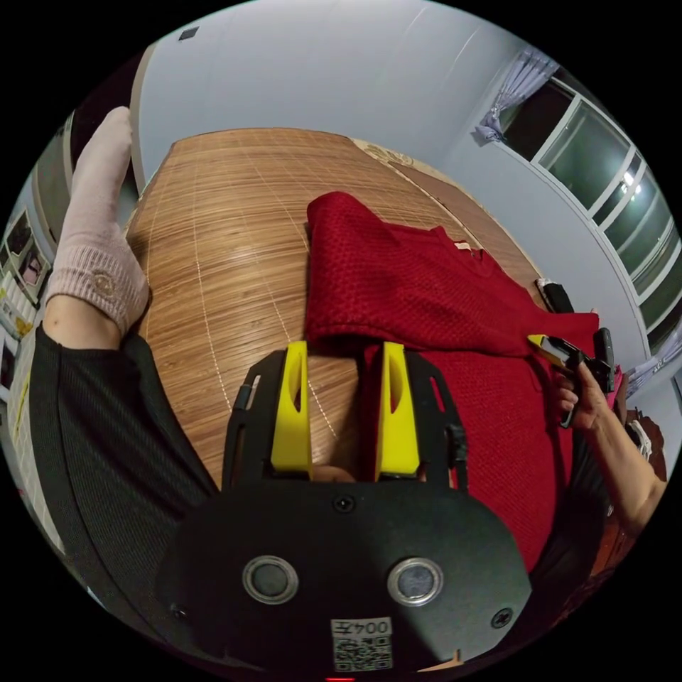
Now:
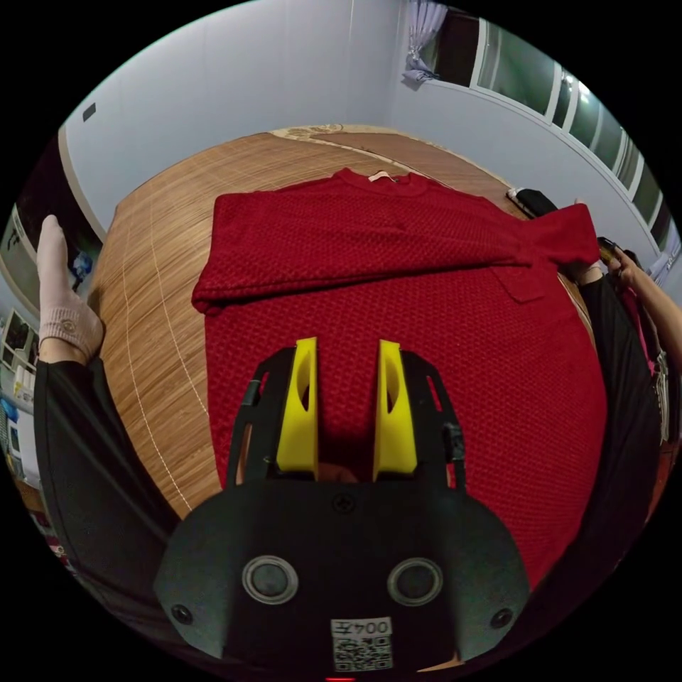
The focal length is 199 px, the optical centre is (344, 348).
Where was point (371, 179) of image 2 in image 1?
[457, 246]
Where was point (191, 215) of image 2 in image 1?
[289, 201]
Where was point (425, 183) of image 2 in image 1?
[492, 264]
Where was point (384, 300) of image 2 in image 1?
[475, 377]
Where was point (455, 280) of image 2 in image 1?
[507, 367]
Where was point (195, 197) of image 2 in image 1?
[287, 180]
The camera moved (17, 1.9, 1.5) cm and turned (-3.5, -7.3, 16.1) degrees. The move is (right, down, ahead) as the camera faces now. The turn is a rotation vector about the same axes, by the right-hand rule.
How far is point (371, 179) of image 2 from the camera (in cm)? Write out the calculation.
Same point in image 1: (457, 246)
Lens distortion: too large to triangulate
Depth by eye ~ 31.6 cm
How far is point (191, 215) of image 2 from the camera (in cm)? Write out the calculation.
Same point in image 1: (289, 201)
Lens distortion: too large to triangulate
Depth by eye ~ 26.5 cm
